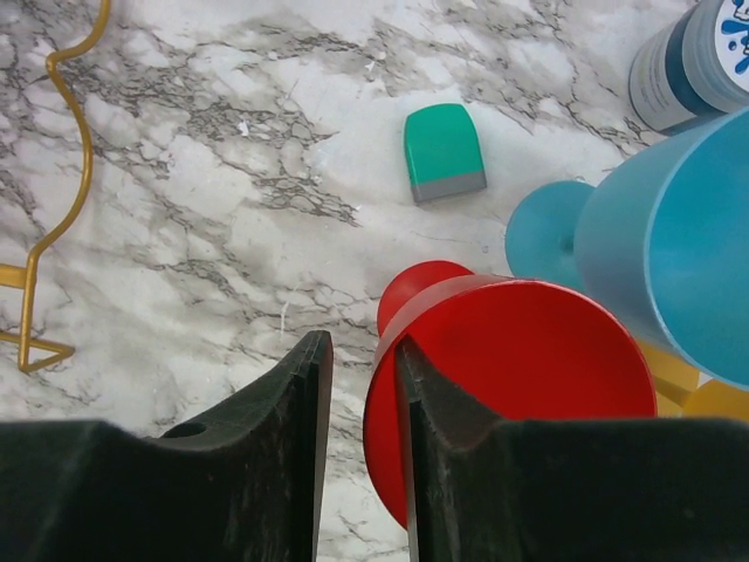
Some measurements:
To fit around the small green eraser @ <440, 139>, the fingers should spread 4.1cm.
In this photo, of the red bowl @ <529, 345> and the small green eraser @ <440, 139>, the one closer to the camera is the red bowl.
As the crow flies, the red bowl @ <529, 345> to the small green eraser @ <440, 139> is 14.6cm.
